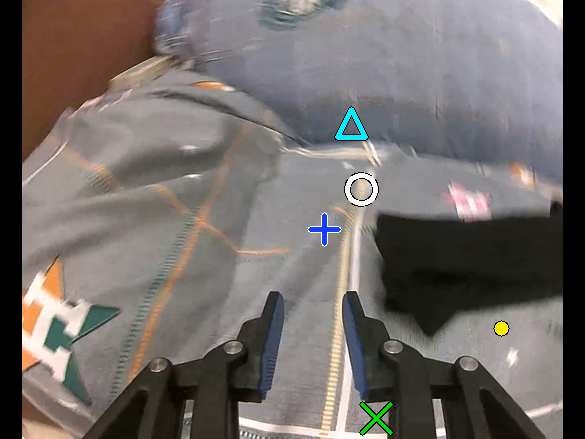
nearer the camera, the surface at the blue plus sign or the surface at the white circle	the surface at the blue plus sign
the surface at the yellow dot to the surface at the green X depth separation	2.1cm
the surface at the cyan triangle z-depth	41.2cm
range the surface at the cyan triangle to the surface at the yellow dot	38.2cm
